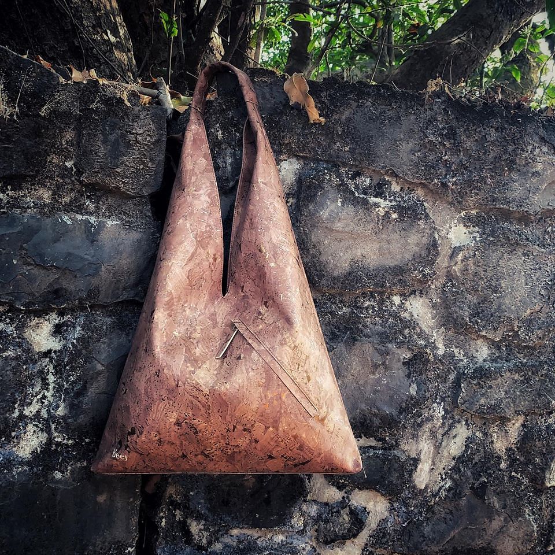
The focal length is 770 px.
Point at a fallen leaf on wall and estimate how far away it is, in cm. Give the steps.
Location: (302, 96)
Endpoints: (289, 77), (321, 123)
Size in pixels = √((321 - 289)² + (123 - 77)²) = 56 px
Actual size ≈ 9.2 cm
Depth = focal length · actual size / size in pixels = 770 · 9.2 / 56 = 126.5 cm
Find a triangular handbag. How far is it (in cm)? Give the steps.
Location: (228, 336)
Endpoints: (228, 65), (228, 469)
Size in pixels = 469 - 65 = 404 px
Actual size ≈ 58.1 cm
Depth = focal length · actual size / size in pixels = 770 · 58.1 / 404 = 110.7 cm
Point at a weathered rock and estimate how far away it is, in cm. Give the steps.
Location: (361, 230)
Endpoints: (281, 166), (432, 273)
Size in pixels = √((432 - 281)² + (273 - 166)²) = 185 px
Actual size ≈ 31.0 cm
Depth = focal length · actual size / size in pixels = 770 · 31.0 / 185 = 129.0 cm
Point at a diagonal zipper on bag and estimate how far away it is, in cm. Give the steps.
Location: (272, 365)
Endpoints: (233, 321), (317, 412)
Size in pixels = √((317 - 233)² + (412 - 321)²) = 124 px
Actual size ≈ 17.5 cm
Depth = focal length · actual size / size in pixels = 770 · 17.5 / 124 = 108.7 cm
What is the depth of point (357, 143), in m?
1.295
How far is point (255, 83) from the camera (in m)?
1.280
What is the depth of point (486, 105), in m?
1.312
